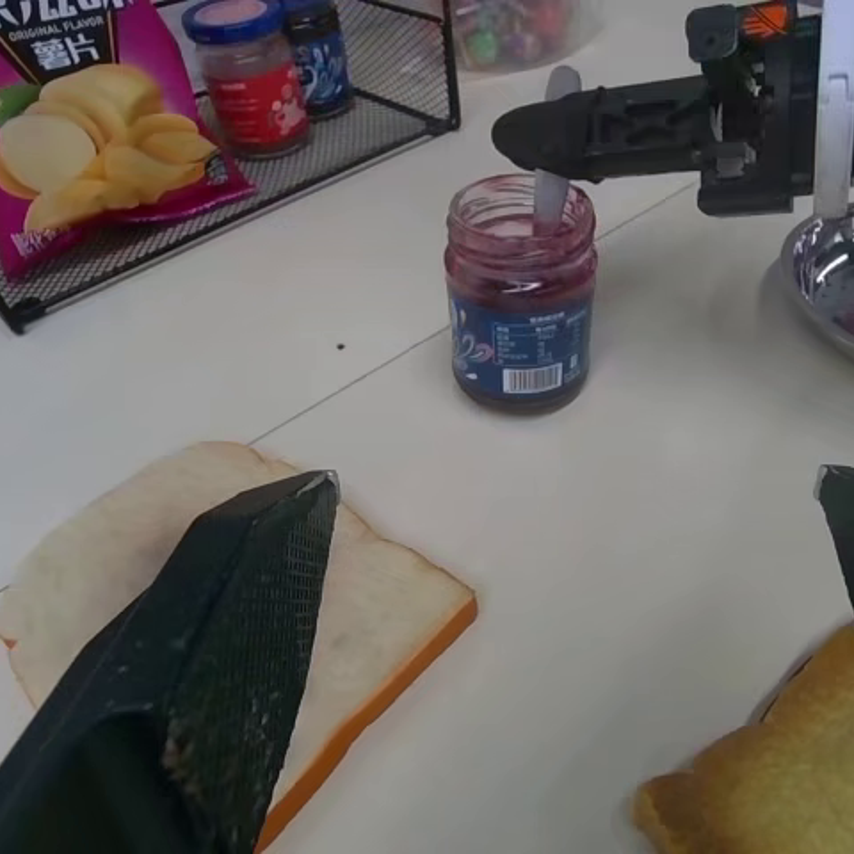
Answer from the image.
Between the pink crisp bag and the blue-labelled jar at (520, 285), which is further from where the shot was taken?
pink crisp bag
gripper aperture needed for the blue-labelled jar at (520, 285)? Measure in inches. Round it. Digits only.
2
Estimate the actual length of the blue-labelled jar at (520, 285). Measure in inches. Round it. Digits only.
4
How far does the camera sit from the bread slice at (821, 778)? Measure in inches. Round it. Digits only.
7
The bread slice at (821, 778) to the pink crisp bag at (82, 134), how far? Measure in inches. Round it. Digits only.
16
